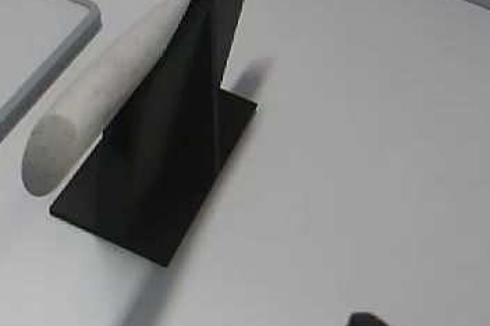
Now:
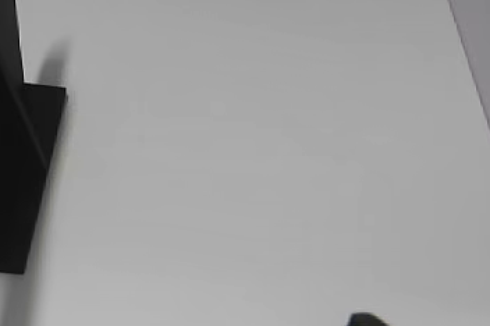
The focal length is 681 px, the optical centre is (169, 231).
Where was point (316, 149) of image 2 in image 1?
out of view
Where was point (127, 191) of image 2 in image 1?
[287, 220]
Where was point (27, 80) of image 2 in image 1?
[222, 86]
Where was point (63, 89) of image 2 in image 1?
[254, 104]
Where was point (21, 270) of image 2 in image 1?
[166, 263]
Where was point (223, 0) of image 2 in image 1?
[437, 61]
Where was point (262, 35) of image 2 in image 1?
[468, 107]
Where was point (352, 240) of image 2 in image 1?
out of view
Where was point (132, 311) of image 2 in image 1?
out of view
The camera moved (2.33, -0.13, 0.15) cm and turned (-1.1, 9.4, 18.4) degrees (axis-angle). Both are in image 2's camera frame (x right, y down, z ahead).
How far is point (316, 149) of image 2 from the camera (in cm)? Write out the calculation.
Same point in image 1: out of view, so can't triangulate
Estimated depth: about 47.0 cm
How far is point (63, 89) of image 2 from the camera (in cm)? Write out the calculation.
Same point in image 1: (254, 104)
Lens distortion: small
Without the rotation = (254, 104) rotated by (1.1, -9.4, -18.4) degrees = (97, 88)
Disparity in x = 97 - 63 = 34 px
Pixels from centre = 97 - 169 = -72 px
Depth = (focal length * move right - pixels from centre * move ahead) / disparity = (681 * 2.33 - (-72) * 0.15) / 34 = (1586.73 - (-10.8)) / 34 = 1597.53 / 34 = 47.0 cm
